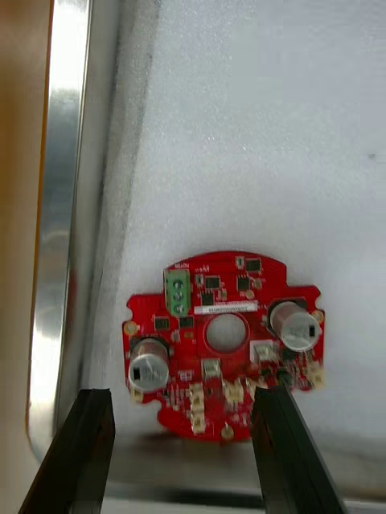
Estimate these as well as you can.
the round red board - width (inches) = 3.6
